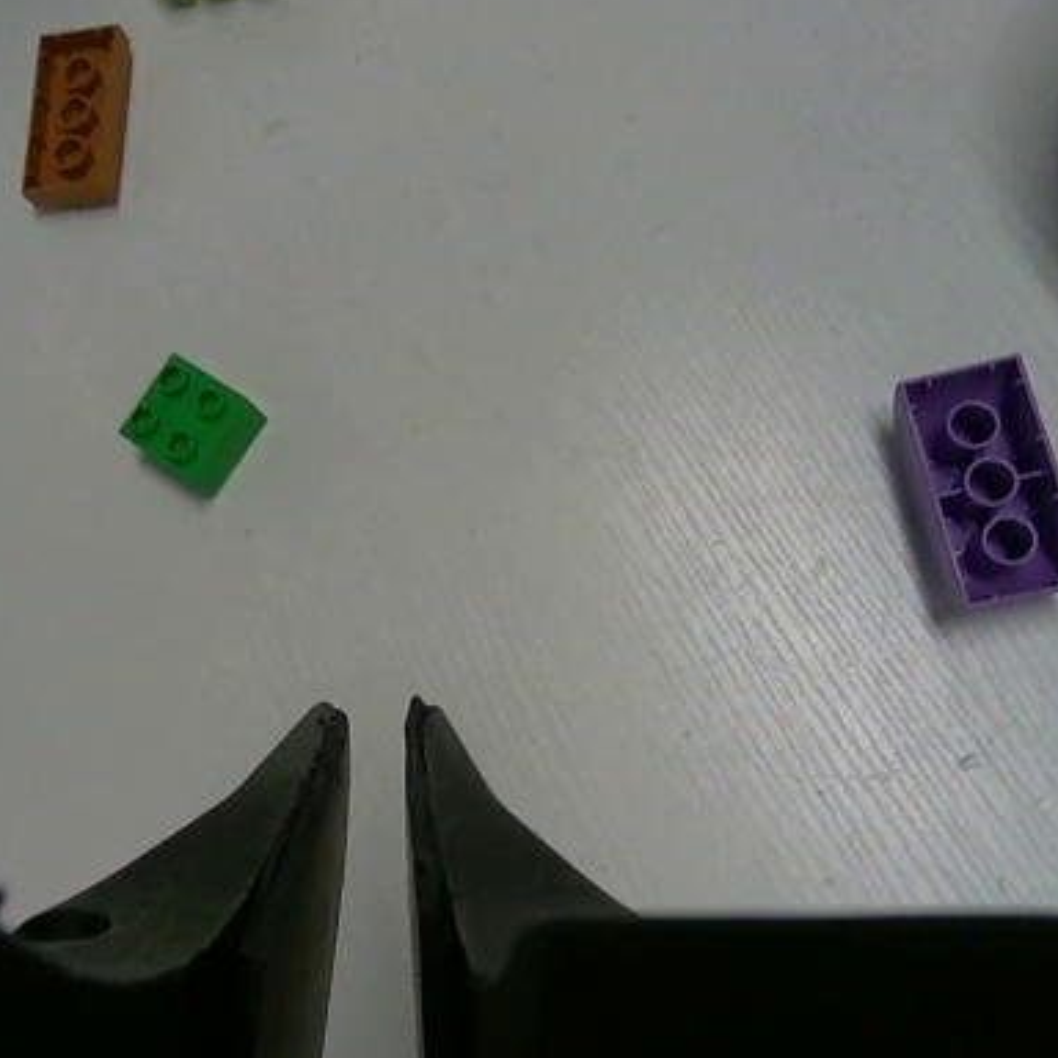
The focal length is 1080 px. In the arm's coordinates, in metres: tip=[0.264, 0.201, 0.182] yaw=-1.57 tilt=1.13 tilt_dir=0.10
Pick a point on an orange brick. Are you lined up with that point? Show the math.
Orange brick: pixel (81, 64)
Where the gripper would land if it went straight down: (518, 804)
Offset right in the picture: about -0.152 m
Offset up in the picture: about 0.261 m
Picture right, in the arm's axes = (cos(yaw), sin(yaw)) = (cos(-1.57), sin(-1.57)) = (0.001, -1.000)
Picture up, in the arm's axes = (-sin(yaw), cos(yaw)) = (1.000, 0.001)
Move = offset right * picture right + offset up * picture up = -0.152 * (0.001, -1.000) + 0.261 * (1.000, 0.001) = (0.261, 0.152) m
Goal = tip + move = (0.264, 0.201) + (0.261, 0.152) = (0.525, 0.353) m
Distance to move = sqrt(0.261^2 + 0.152^2) = 0.302 m
Lined up (within 0.02 m)? 0.302 >= 0.02, so no
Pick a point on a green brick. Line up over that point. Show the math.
Green brick: pixel (191, 422)
Where the gripper would land if it went straight down: (518, 804)
Offset right in the picture: about -0.099 m
Offset up in the picture: about 0.117 m
Picture right, in the arm's axes = (cos(yaw), sin(yaw)) = (cos(-1.57), sin(-1.57)) = (0.001, -1.000)
Picture up, in the arm's axes = (-sin(yaw), cos(yaw)) = (1.000, 0.001)
Move = offset right * picture right + offset up * picture up = -0.099 * (0.001, -1.000) + 0.117 * (1.000, 0.001) = (0.117, 0.099) m
Goal = tip + move = (0.264, 0.201) + (0.117, 0.099) = (0.381, 0.300) m
Distance to move = sqrt(0.117^2 + 0.099^2) = 0.153 m
Lined up before the move (within 0.02 m)? 0.153 >= 0.02, so no
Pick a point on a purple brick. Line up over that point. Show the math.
Purple brick: pixel (976, 450)
Where the gripper would land if it went straight down: (518, 804)
Offset right in the picture: about 0.125 m
Offset up in the picture: about 0.089 m
Picture right, in the arm's axes = (cos(yaw), sin(yaw)) = (cos(-1.57), sin(-1.57)) = (0.001, -1.000)
Picture up, in the arm's axes = (-sin(yaw), cos(yaw)) = (1.000, 0.001)
Move = offset right * picture right + offset up * picture up = 0.125 * (0.001, -1.000) + 0.089 * (1.000, 0.001) = (0.089, -0.125) m
Goal = tip + move = (0.264, 0.201) + (0.089, -0.125) = (0.353, 0.076) m
Distance to move = sqrt(0.089^2 + (-0.125)^2) = 0.153 m
Lined up before the move (within 0.02 m)? 0.153 >= 0.02, so no
